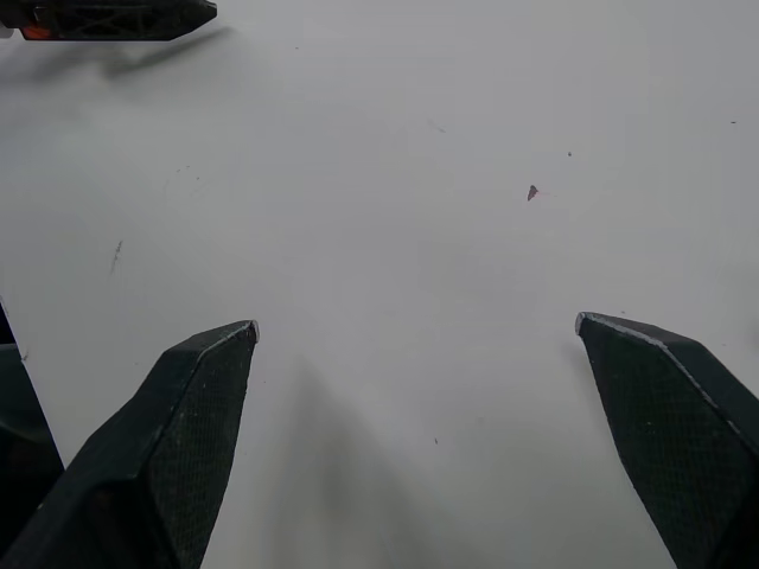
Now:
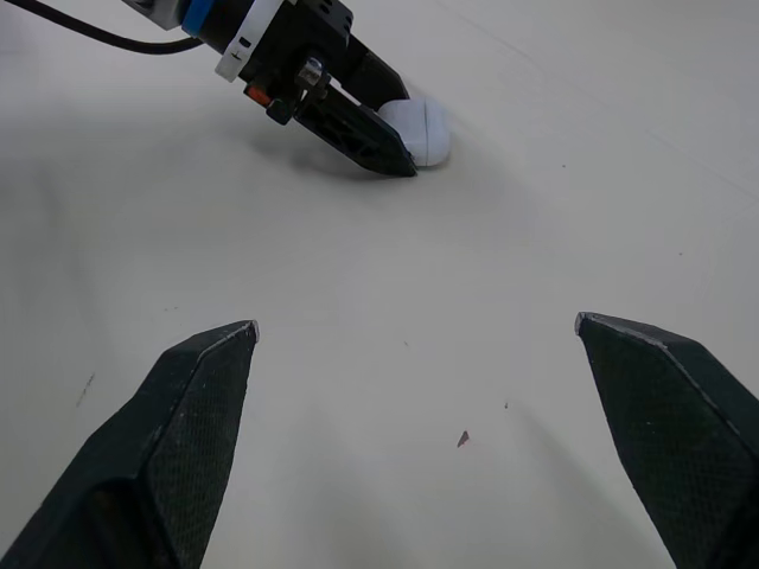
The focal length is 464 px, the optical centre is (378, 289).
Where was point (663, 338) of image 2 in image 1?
on the gripper
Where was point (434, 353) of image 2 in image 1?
[487, 149]
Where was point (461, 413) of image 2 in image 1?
[536, 189]
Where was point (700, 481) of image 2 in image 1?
on the gripper
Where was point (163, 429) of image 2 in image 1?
on the gripper
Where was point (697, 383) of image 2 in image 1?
on the gripper
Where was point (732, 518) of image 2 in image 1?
on the gripper
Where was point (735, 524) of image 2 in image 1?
on the gripper
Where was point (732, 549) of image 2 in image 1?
on the gripper
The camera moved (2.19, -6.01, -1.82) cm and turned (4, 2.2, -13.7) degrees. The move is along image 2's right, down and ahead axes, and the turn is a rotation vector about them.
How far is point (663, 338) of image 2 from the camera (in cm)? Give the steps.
In image 1: it moves with the camera, so can't triangulate
Depth ≈ 7.8 cm
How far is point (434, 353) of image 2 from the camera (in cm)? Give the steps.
In image 1: (487, 149)
Lens distortion: small
Without the rotation = (487, 149) rotated by (-4, -2.2, 13.7) degrees = (492, 211)
Disparity in y = 211 − 353 = -142 px
Pixels from centre = 211 − 289 = -78 px
Depth = (focal length × move down − pixels from centre × move ahead) ÷ disparity = (464 × (-6.01) − (-78) × (-1.82)) ÷ (-142) = (-2788.64 − 141.96) ÷ (-142) = -2930.6 ÷ (-142) = 20.6 cm
